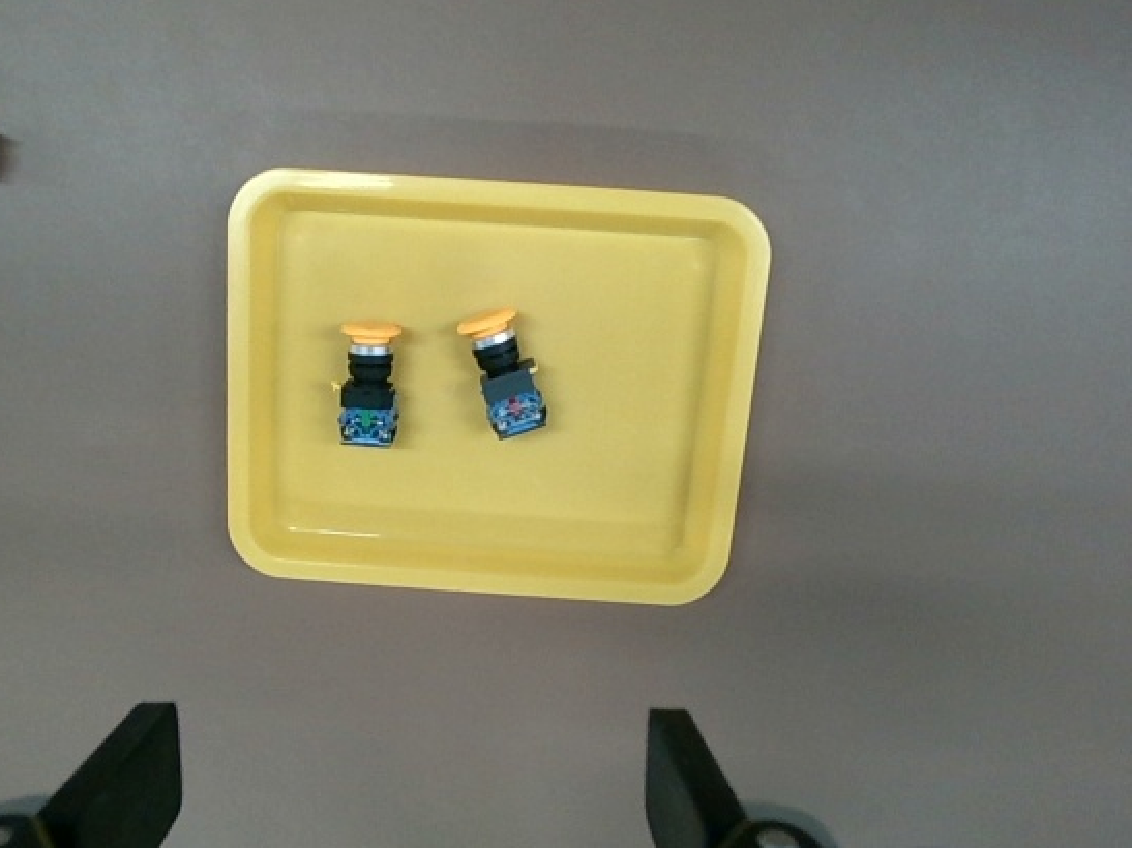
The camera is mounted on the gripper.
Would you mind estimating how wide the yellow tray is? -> Just about 33.3 cm.
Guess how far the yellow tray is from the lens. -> It's about 54.6 cm away.
